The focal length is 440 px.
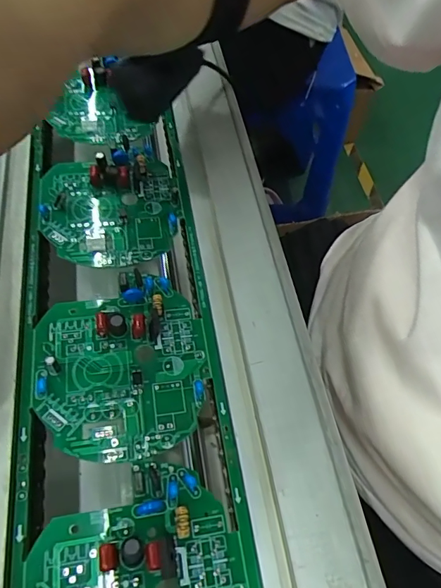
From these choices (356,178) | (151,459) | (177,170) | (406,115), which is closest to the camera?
(151,459)

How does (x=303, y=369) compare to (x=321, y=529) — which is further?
(x=303, y=369)

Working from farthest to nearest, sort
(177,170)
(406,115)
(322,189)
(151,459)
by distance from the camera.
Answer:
(406,115) → (322,189) → (177,170) → (151,459)

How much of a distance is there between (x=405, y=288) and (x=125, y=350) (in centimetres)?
16.4

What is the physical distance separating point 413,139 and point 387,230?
1.201 metres

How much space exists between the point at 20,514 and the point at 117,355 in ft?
0.255

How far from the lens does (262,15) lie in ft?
0.882

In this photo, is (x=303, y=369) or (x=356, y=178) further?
(x=356, y=178)

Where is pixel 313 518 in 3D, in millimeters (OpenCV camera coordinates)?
(38, 92, 182)

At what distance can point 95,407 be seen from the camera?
20.6cm

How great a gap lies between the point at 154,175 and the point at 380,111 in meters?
1.220

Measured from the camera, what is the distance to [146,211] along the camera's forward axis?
27.1cm

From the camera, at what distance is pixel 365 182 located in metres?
1.375

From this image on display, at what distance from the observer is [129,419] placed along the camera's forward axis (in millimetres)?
205

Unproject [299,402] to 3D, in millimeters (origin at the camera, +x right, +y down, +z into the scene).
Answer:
(37, 51, 208)

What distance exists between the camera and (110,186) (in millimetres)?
277

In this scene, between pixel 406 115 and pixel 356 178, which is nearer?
pixel 406 115

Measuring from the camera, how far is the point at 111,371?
0.216m

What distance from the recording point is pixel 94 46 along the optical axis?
0.768 feet

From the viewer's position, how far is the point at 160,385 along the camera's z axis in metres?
0.216

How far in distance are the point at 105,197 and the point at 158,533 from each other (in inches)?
7.38

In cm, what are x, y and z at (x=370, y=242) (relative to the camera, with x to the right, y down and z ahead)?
(10.5, -3.6, 30.7)

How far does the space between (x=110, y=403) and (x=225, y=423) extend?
0.055m
